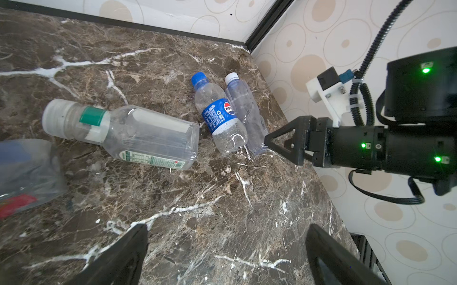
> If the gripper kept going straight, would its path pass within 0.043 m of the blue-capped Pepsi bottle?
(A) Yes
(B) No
(A)
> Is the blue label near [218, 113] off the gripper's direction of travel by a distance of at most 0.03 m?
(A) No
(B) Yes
(B)
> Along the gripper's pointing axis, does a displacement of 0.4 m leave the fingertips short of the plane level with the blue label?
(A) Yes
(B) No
(B)
